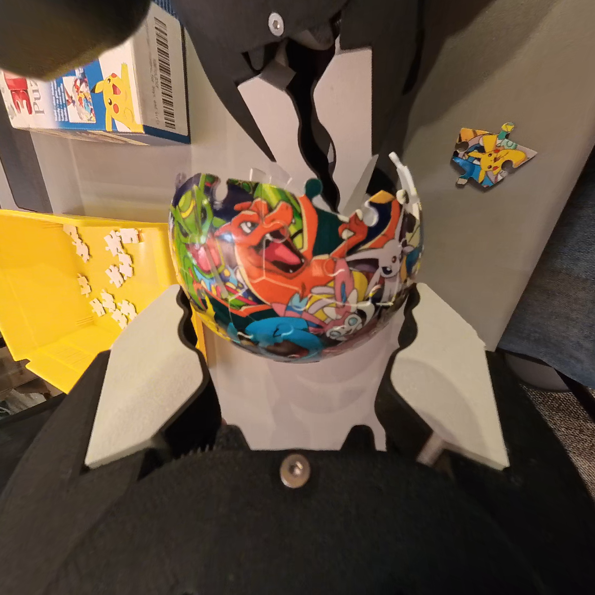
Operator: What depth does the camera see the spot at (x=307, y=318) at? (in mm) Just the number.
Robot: 85
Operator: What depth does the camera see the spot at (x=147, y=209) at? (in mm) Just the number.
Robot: 287
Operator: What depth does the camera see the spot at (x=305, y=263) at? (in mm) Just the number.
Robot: 76
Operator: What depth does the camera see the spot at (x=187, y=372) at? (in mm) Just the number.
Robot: 74
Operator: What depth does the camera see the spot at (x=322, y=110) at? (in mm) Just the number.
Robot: 111
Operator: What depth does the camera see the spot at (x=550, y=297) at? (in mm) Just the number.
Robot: 185
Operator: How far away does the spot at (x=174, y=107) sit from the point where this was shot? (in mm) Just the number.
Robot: 210
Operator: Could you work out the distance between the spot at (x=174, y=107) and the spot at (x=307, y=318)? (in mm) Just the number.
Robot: 234
